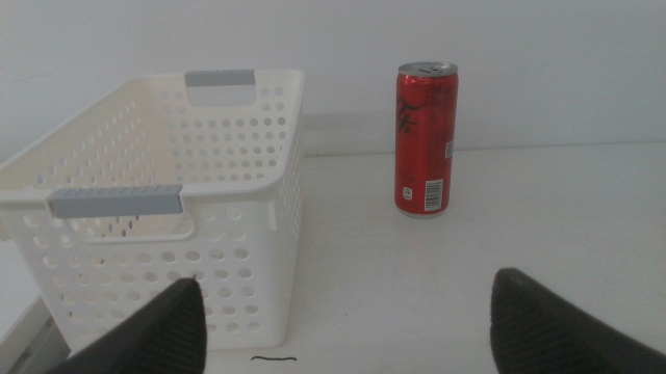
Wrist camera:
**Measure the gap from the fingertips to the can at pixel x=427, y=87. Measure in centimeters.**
Around 31.3 cm

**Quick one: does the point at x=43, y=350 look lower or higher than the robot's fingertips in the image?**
Lower

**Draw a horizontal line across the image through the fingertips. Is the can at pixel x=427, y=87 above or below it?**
Above

